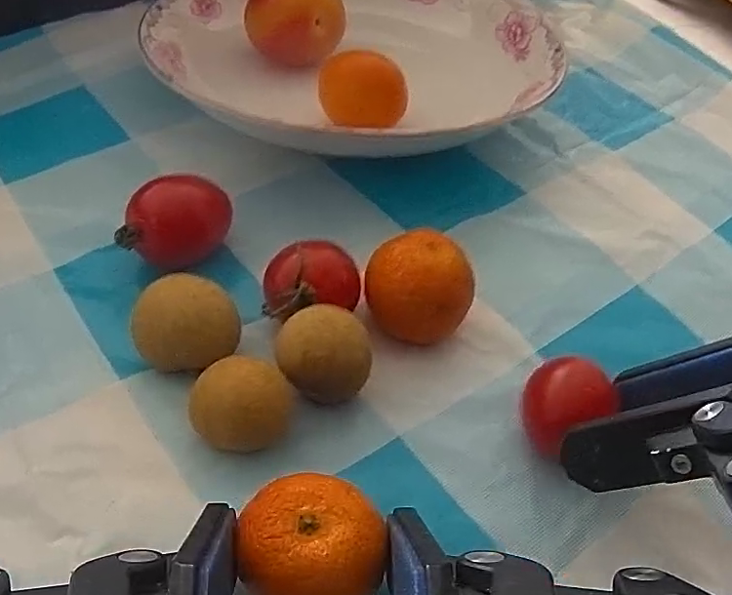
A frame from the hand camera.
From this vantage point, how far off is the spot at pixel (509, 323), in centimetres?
Roughly 23.2 centimetres from the viewpoint.
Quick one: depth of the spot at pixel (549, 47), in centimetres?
It's about 30.5 centimetres away.
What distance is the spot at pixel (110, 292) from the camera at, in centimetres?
22.4 centimetres.
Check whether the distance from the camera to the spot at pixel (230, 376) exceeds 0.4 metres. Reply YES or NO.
NO
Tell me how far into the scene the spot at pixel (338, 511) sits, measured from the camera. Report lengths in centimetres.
Roughly 14.0 centimetres from the viewpoint.
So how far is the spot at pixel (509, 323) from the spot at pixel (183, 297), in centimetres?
Roughly 10.3 centimetres in a straight line.
